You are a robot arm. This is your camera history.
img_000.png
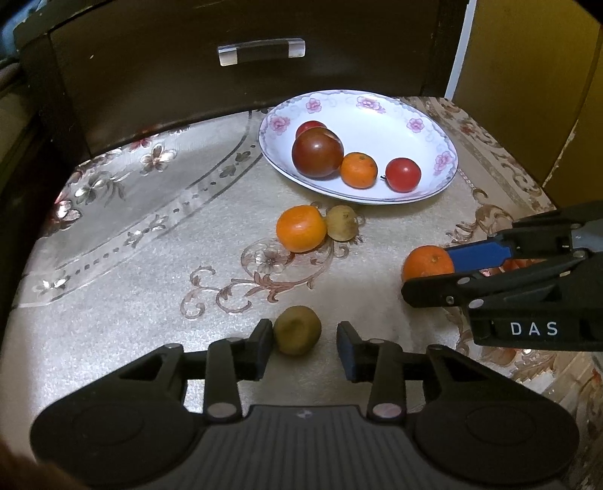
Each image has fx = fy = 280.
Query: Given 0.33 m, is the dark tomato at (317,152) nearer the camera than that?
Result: Yes.
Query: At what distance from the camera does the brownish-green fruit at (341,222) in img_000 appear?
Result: 0.187 m.
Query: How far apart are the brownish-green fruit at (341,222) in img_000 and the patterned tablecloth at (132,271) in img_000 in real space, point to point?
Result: 0.157 m.
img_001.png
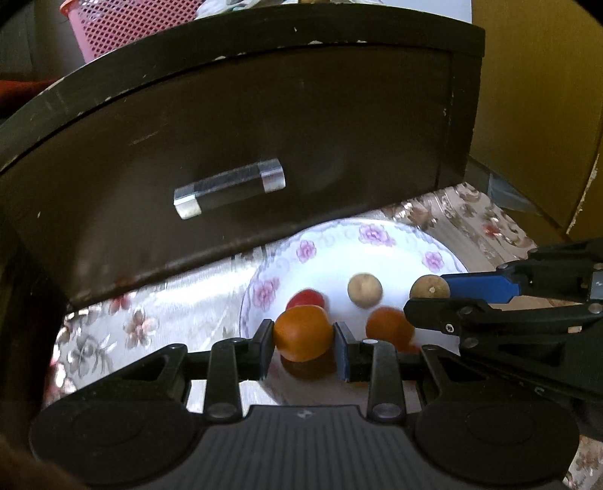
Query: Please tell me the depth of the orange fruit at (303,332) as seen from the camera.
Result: 0.136 m.
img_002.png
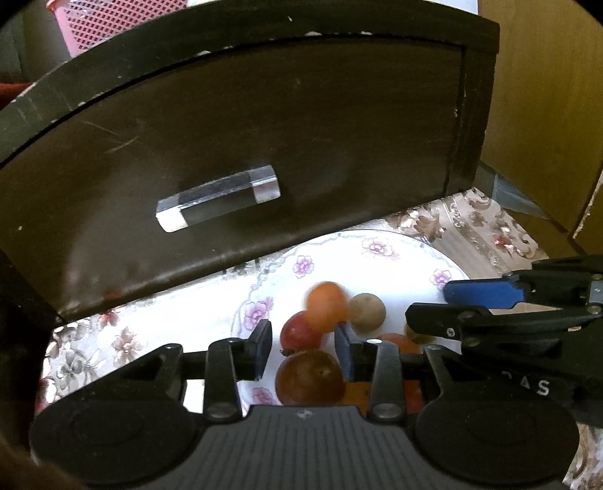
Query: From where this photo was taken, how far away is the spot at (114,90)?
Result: 0.117 m.
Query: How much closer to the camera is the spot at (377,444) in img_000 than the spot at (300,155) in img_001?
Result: 0.173 m.
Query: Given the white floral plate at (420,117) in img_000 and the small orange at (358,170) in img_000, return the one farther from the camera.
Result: The white floral plate.
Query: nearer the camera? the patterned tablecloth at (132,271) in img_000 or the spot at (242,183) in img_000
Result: The patterned tablecloth at (132,271) in img_000.
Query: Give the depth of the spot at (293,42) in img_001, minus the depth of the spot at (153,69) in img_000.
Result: -0.056 m.
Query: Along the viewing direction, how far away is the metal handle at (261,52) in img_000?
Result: 0.220 m.
